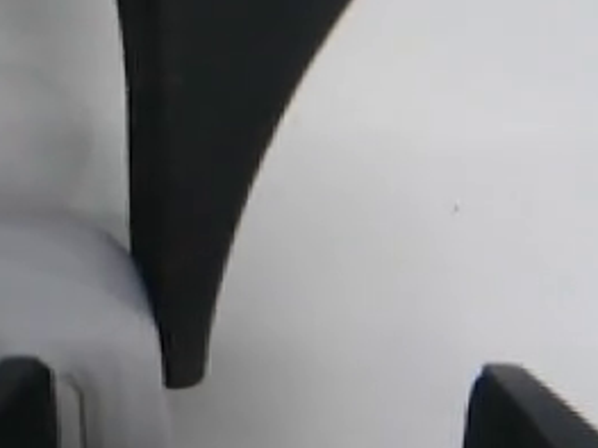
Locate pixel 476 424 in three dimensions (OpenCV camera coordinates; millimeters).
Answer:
(18, 20, 115)

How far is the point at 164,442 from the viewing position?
0.125 m

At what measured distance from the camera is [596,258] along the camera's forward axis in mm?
194

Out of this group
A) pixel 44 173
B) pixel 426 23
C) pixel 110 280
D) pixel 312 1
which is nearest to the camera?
pixel 312 1

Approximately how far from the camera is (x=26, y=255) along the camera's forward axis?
0.424 ft

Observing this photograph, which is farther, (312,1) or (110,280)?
(110,280)

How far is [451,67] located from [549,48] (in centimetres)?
2.1

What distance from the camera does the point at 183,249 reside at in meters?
0.123

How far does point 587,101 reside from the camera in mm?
207

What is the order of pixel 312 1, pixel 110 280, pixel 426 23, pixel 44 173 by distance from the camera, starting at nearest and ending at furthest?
pixel 312 1, pixel 110 280, pixel 44 173, pixel 426 23

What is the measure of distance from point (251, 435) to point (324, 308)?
2.4 cm

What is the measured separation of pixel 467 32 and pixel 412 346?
0.062 metres

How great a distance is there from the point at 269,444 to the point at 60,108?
0.062 metres

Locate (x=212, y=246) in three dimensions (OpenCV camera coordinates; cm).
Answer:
(-1.0, 0.3, 12.4)

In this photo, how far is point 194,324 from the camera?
5.26 inches

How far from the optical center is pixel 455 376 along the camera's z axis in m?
0.178

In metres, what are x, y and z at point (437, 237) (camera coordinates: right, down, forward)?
(0.023, 0.002, 0.187)

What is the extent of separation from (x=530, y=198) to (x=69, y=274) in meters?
0.094

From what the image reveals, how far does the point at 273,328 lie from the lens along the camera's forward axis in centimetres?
17.3

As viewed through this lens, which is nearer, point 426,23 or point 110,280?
point 110,280

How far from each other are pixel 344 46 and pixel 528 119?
0.035 metres

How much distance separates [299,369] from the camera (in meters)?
0.172
